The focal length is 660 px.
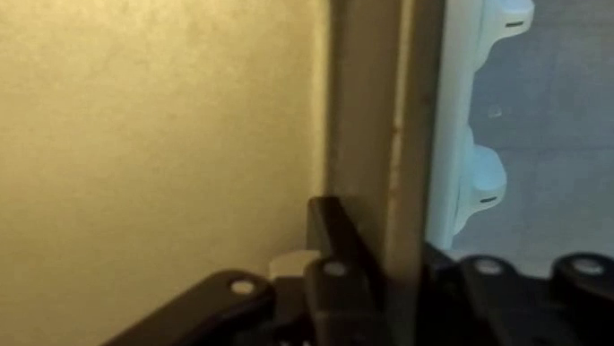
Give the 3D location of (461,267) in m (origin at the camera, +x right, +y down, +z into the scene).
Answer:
(0.029, 0.018, 0.130)

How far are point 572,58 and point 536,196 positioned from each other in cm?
25.7

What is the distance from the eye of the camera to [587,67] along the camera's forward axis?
118.9cm

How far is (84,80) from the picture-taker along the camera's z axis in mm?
195

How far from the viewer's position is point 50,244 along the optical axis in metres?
0.216

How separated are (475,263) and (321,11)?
0.297ft

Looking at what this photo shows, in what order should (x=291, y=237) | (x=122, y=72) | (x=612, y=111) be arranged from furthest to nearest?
(x=612, y=111)
(x=291, y=237)
(x=122, y=72)

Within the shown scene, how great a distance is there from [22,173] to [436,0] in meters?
0.144

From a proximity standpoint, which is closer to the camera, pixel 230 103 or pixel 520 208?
pixel 230 103

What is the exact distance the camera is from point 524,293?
12.2 cm

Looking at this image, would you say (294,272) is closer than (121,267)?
Yes

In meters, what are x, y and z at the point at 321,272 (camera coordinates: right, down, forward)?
(0.002, 0.019, 0.127)

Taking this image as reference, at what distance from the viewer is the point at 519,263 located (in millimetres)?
1313

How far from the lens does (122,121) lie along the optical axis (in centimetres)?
20.0

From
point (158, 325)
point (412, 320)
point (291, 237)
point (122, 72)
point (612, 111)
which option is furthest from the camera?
point (612, 111)

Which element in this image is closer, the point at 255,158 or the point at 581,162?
the point at 255,158

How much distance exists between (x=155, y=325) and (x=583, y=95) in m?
1.221

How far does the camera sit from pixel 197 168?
0.676ft

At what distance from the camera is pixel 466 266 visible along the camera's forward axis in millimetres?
131

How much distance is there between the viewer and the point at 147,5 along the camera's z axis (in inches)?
7.35

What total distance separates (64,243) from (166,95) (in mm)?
65

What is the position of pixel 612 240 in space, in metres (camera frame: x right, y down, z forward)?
(0.569, 0.127, 1.313)
